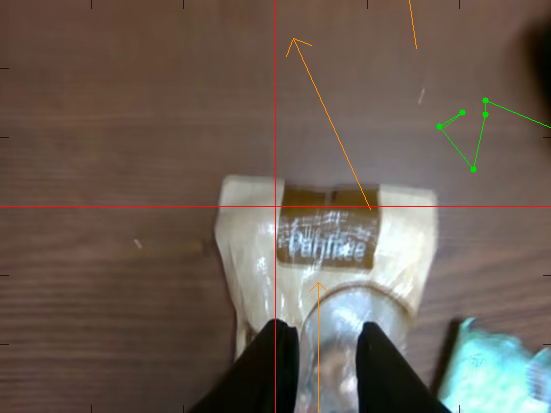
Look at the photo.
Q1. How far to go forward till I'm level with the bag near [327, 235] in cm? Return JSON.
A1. {"result_cm": 14.8}

